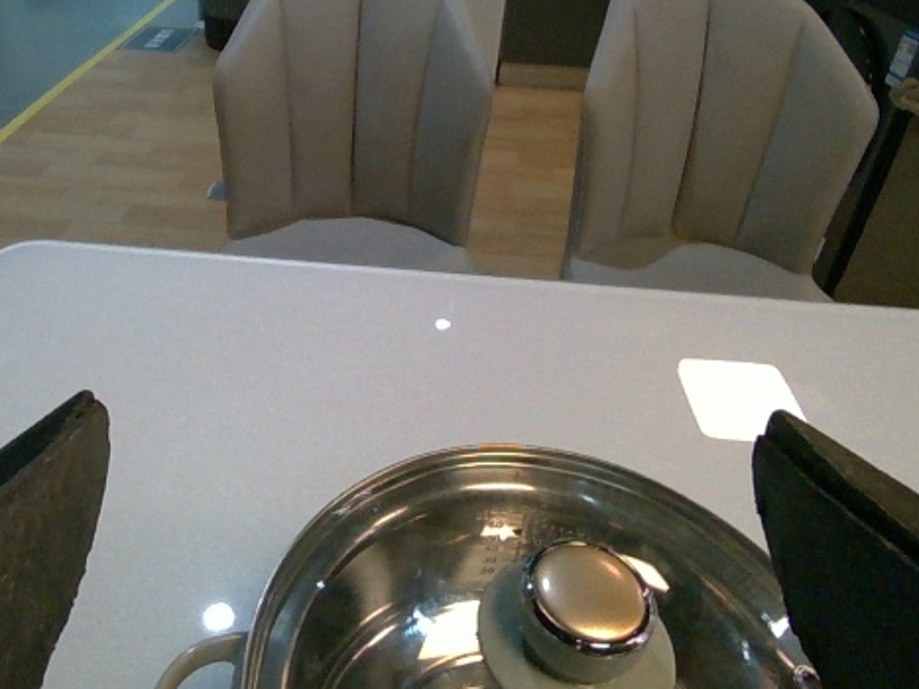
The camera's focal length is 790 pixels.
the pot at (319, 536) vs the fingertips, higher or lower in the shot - Lower.
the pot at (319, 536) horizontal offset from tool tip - 2.5 cm left.
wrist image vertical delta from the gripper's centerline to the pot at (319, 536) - 21.1 cm down.
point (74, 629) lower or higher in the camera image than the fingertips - Lower.
